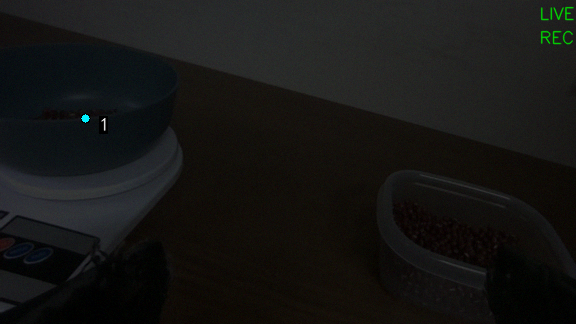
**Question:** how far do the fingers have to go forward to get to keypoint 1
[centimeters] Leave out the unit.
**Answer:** 15.0

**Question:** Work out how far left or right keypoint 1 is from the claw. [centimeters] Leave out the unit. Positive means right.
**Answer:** -17.7

